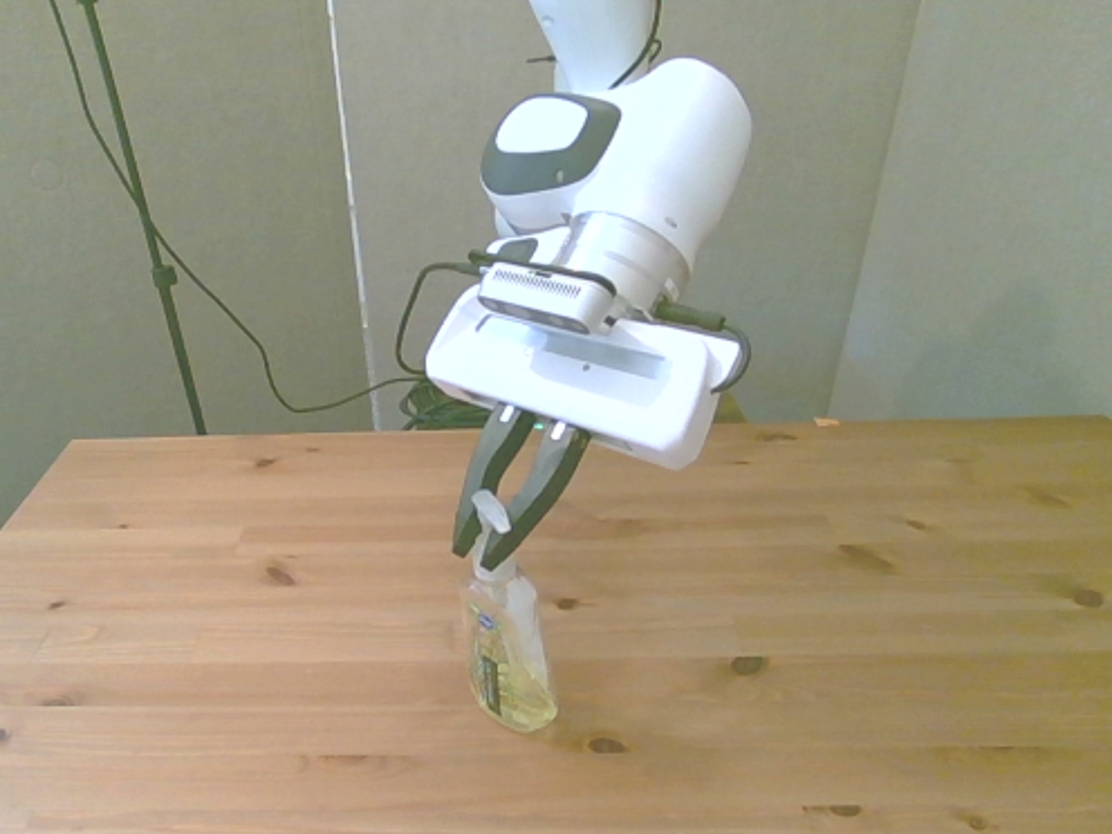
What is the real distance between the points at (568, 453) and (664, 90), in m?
0.239
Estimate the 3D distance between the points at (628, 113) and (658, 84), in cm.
2.6
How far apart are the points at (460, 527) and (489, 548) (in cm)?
2.3
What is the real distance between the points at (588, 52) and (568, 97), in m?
0.172
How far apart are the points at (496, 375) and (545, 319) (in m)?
0.048
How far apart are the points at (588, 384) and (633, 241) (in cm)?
9.1
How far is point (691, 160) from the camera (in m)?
0.539
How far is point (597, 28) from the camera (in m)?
0.700
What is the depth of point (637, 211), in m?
0.537
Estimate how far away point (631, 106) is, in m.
0.570
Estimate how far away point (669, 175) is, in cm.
53.9
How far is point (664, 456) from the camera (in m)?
0.503
